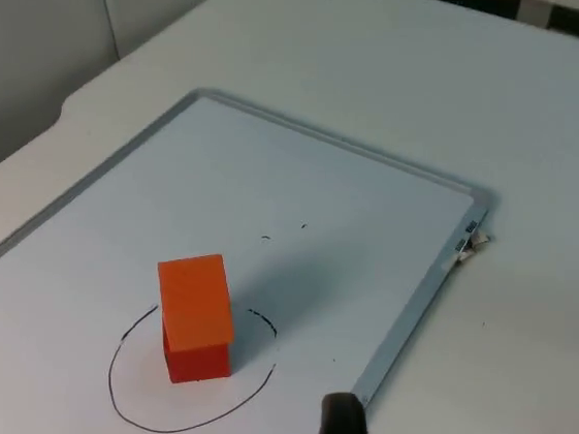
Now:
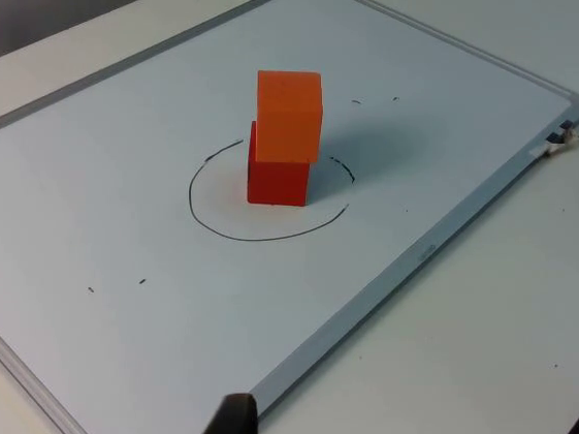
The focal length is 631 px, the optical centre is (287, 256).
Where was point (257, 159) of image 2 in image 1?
[172, 350]
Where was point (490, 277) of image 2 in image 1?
[426, 423]
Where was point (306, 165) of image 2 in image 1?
[223, 345]
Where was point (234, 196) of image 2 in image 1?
[158, 378]
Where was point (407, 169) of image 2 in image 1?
[327, 309]
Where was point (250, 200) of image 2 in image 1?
[174, 381]
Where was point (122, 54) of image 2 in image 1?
[18, 219]
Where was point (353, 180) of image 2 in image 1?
[275, 333]
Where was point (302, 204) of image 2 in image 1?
[228, 374]
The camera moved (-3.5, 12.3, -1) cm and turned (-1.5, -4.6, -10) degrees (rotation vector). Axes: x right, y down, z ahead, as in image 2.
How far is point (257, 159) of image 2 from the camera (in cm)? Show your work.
Same point in image 1: (172, 350)
Lens distortion: small
Without the rotation = (172, 350) rotated by (1.5, 4.6, 10) degrees = (211, 316)
Shift in y = 316 − 159 = 157 px
Pixels from centre = 316 − 256 = 60 px
Depth = (focal length × move down − pixels from centre × move ahead) / shift = (631 × 12.3 − 60 × (-1)) / 157 = (7761.3 − (-60)) / 157 = 7821.3 / 157 = 49.8 cm
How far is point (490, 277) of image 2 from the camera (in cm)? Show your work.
Same point in image 1: (426, 423)
Lens distortion: small
Without the rotation = (426, 423) rotated by (1.5, 4.6, 10) degrees = (448, 435)
Shift in y = 435 − 277 = 158 px
Pixels from centre = 435 − 256 = 179 px
Depth = (focal length × move down − pixels from centre × move ahead) / shift = (631 × 12.3 − 179 × (-1)) / 158 = (7761.3 − (-179)) / 158 = 7940.3 / 158 = 50.3 cm
